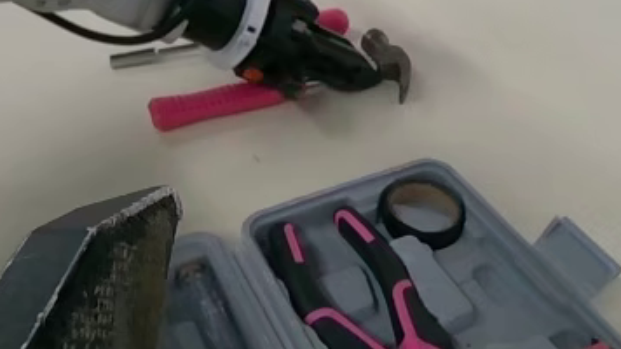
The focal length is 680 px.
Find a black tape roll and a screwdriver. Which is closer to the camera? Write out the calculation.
Black tape roll: at (414, 192), depth: about 35.6 cm
Screwdriver: at (197, 281), depth: about 31.5 cm
Comparison: 31.5 < 35.6
Answer: screwdriver
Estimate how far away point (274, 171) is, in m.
0.394
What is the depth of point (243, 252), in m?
0.321
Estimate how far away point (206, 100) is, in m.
0.431
